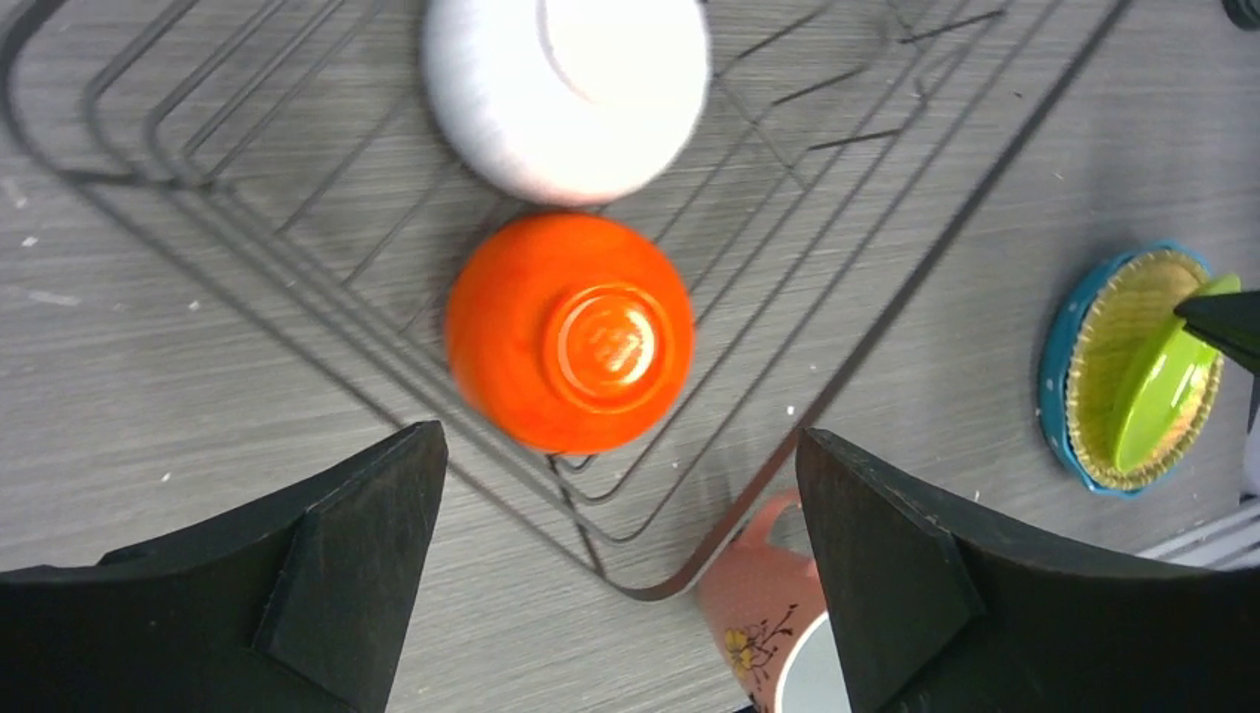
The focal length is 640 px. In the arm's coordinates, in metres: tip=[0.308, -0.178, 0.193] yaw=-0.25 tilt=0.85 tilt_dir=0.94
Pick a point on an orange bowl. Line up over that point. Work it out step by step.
Orange bowl: at (568, 331)
Spot straight below the gripper: (511, 379)
Error right in the picture ≈ 0.019 m
Error up in the picture ≈ 0.019 m
Picture right, in the arm's axes = (cos(yaw), sin(yaw)) = (cos(-0.25), sin(-0.25)) = (0.969, -0.247)
Picture up, in the arm's axes = (-sin(yaw), cos(yaw)) = (0.247, 0.969)
Move = error right · picture right + error up · picture up = 0.019 · (0.969, -0.247) + 0.019 · (0.247, 0.969) = (0.023, 0.014) m
Goal = tip + move = (0.308, -0.178) + (0.023, 0.014) = (0.331, -0.164) m
Length of the move = √(0.023² + 0.014²) = 0.027 m
Lined up to begin with (within 0.02 m)? 0.027 ≥ 0.02, so no
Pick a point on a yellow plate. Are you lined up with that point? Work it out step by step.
Yellow plate: at (1107, 342)
Spot straight below the gripper: (511, 379)
Error right in the picture ≈ 0.424 m
Error up in the picture ≈ 0.000 m
Picture right, in the arm's axes = (cos(yaw), sin(yaw)) = (cos(-0.25), sin(-0.25)) = (0.969, -0.247)
Picture up, in the arm's axes = (-sin(yaw), cos(yaw)) = (0.247, 0.969)
Move = error right · picture right + error up · picture up = 0.424 · (0.969, -0.247) + 0.000 · (0.247, 0.969) = (0.411, -0.105) m
Goal = tip + move = (0.308, -0.178) + (0.411, -0.105) = (0.719, -0.283) m
Length of the move = √(0.411² + (-0.105)²) = 0.424 m
Lined up (within 0.02 m)? 0.424 ≥ 0.02, so no
